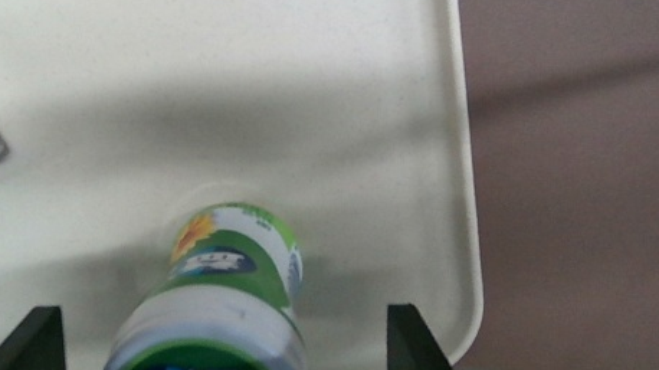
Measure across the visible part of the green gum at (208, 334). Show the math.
Physical span: about 4.3 cm
Edge pixels: (118, 334), (298, 334)
Span in pixels = 298 - 118 = 180 px
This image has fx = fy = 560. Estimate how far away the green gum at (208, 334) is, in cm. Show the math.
Distance from the camera = focal length * physical span / span in pixels = 560 * 4.3 / 180 = 13.4 cm
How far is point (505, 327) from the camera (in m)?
0.216
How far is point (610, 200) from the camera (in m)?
0.202
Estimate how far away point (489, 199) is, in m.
0.206
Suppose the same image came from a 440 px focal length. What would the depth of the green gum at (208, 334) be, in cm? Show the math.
Distance from the camera = focal length * physical span / span in pixels = 440 * 4.3 / 180 = 10.5 cm
